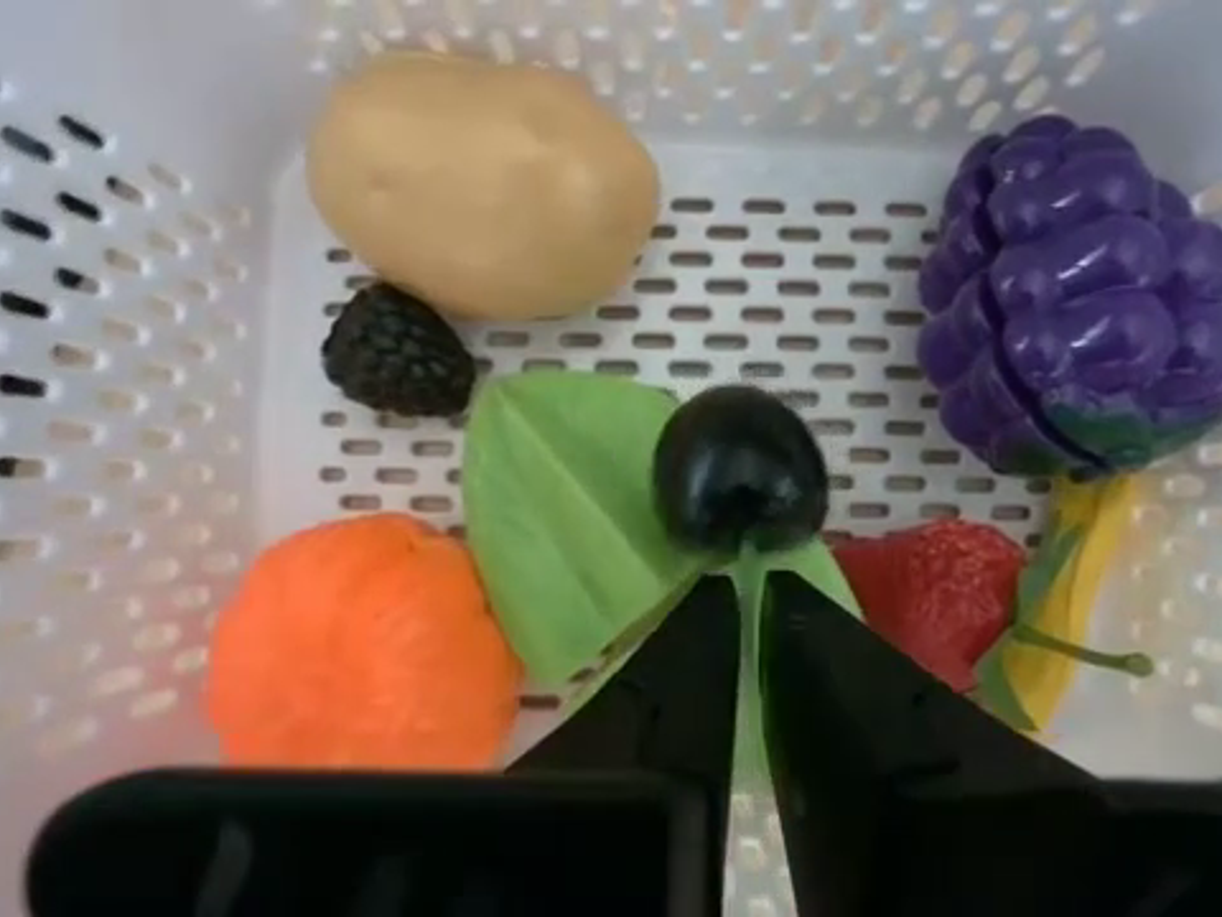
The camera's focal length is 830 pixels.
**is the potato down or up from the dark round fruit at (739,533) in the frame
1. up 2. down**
1. up

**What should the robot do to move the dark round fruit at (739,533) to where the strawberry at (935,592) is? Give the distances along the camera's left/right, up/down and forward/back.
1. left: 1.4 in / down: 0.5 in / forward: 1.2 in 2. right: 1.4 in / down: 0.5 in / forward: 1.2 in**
2. right: 1.4 in / down: 0.5 in / forward: 1.2 in

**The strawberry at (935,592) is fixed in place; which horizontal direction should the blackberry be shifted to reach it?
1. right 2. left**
1. right

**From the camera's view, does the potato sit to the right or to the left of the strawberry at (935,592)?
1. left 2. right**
1. left

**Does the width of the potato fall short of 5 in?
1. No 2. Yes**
2. Yes

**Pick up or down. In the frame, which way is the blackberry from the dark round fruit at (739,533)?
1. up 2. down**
1. up

